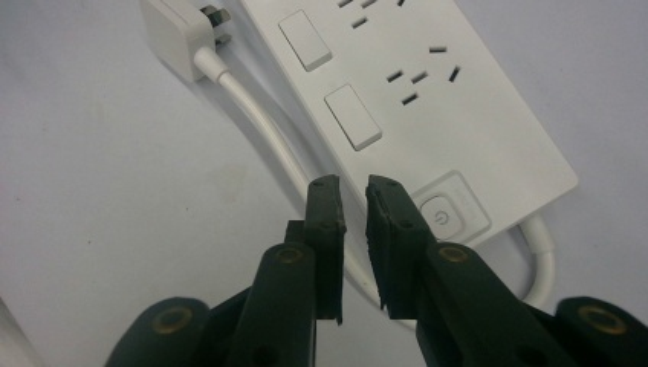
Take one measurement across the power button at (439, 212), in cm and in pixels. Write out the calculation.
True size ≈ 1.8 cm
Edges: (431, 198), (453, 235)
Apparent size = √((453 − 431)² + (235 − 198)²) = 43 px
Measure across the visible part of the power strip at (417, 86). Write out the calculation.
True size ≈ 8.5 cm
Edges: (327, 147), (482, 44)
Apparent size = √((482 − 327)² + (147 − 44)²) = 186 px
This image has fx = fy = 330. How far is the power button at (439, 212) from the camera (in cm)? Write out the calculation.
Distance = focal length × true size / apparent size = 330 × 1.8 / 43 = 13.8 cm
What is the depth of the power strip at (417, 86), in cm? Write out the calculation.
Distance = focal length × true size / apparent size = 330 × 8.5 / 186 = 15.1 cm
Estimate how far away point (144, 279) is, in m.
0.176
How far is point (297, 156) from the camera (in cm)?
17.7
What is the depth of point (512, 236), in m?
0.162
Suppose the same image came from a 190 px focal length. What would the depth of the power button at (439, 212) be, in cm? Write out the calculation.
Distance = focal length × true size / apparent size = 190 × 1.8 / 43 = 8.0 cm
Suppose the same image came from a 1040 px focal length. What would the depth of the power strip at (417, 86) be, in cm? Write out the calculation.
Distance = focal length × true size / apparent size = 1040 × 8.5 / 186 = 47.5 cm
